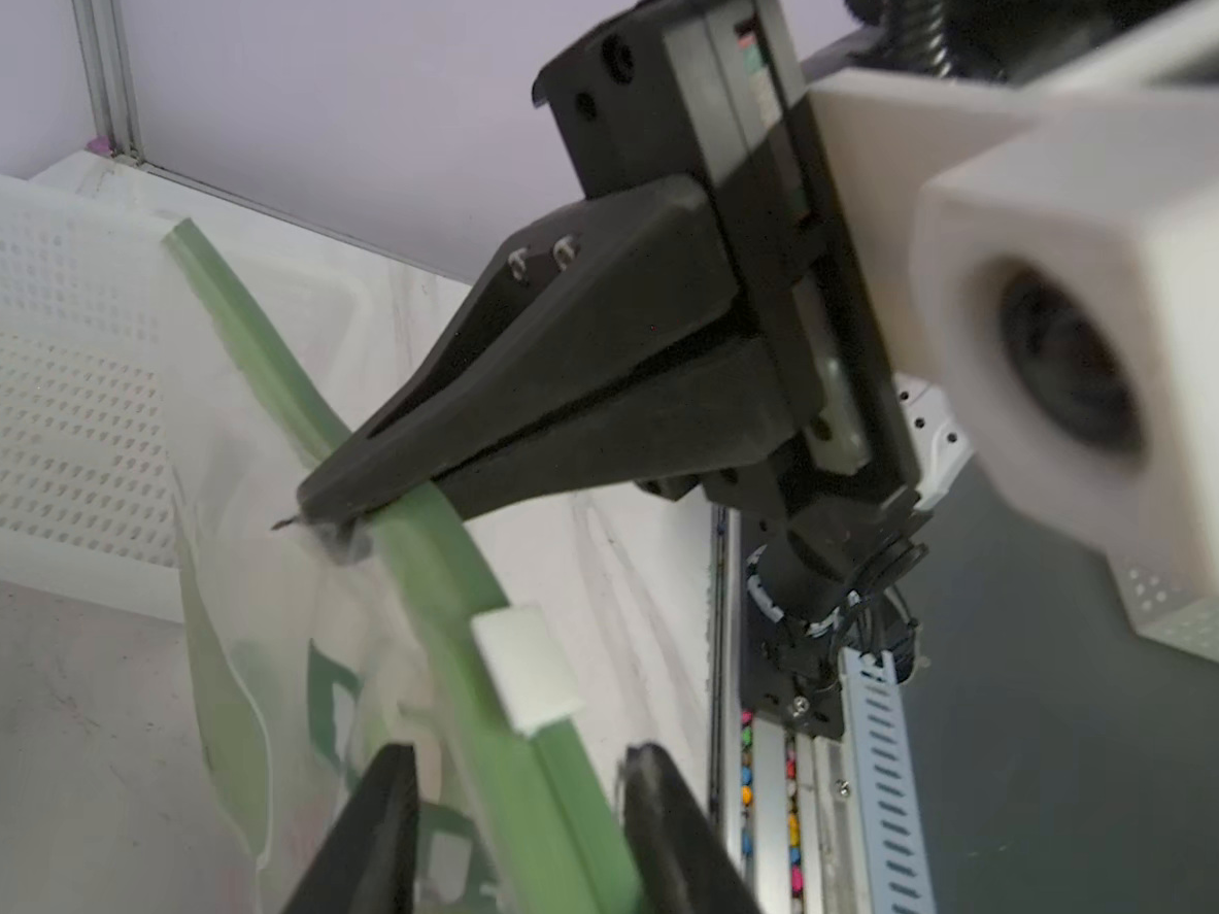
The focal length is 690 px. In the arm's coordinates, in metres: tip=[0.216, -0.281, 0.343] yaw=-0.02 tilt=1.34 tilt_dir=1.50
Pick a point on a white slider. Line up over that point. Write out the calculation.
White slider: at (522, 666)
Where the gripper would land: (531, 783)
Error right in the picture ≈ -0.005 m
Error up in the picture ≈ 0.004 m
Picture right, in the arm's axes = (cos(yaw), sin(yaw)) = (cos(-0.02), sin(-0.02)) = (1.000, -0.020)
Picture up, in the arm's axes = (-sin(yaw), cos(yaw)) = (0.020, 1.000)
Move = error right × picture right + error up × picture up = -0.005 × (1.000, -0.020) + 0.004 × (0.020, 1.000) = (-0.005, 0.004) m
Target = tip + move = (0.216, -0.281) + (-0.005, 0.004) = (0.211, -0.277) m
Length of the move = √((-0.005)² + 0.004²) = 0.006 m
Lined up before the move (within 0.02 m)? 0.006 < 0.02, so yes
